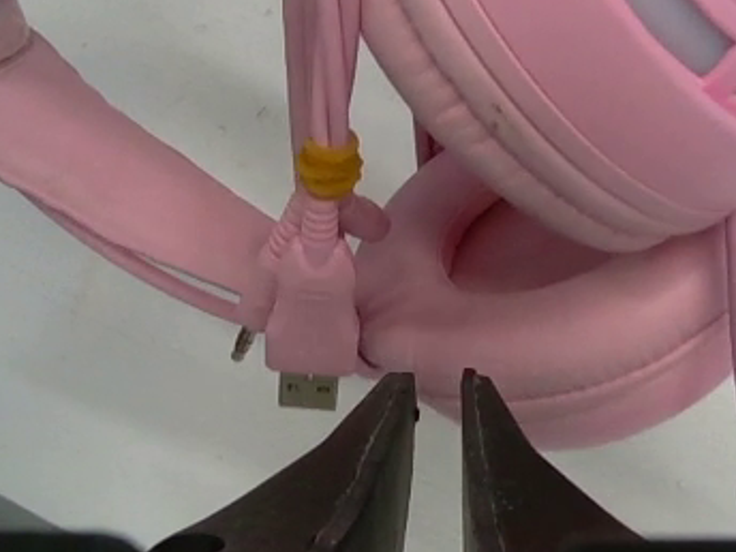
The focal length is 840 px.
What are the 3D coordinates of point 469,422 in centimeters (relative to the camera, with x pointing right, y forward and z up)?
(1.5, 12.0, -2.1)

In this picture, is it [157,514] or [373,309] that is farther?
[157,514]

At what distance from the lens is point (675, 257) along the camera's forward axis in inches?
5.84

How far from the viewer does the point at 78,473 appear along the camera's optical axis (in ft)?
1.257

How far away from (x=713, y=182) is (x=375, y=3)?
58mm

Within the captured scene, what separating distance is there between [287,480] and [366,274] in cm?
10.7

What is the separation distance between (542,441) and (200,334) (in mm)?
232

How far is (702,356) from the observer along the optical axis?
0.153 meters

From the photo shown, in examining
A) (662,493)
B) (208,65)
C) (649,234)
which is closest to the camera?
(649,234)

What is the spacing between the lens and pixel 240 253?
224mm

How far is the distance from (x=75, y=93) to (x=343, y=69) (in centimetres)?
12.2

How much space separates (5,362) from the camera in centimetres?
39.8

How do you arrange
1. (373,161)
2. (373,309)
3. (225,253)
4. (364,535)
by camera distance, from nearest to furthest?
(364,535) < (373,309) < (225,253) < (373,161)

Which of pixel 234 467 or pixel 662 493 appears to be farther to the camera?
pixel 234 467

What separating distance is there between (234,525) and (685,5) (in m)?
0.090

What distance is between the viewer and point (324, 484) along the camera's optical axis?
0.312 feet

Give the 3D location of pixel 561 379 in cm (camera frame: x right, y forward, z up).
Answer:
(3.7, 15.7, -2.0)

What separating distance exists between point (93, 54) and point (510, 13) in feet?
1.069

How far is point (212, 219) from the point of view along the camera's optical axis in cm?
22.7

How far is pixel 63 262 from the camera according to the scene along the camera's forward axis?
395 mm

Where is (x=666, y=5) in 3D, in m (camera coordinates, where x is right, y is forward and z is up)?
(0.041, 0.113, 0.038)

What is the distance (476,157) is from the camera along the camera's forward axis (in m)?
0.131

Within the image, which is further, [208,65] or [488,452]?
[208,65]
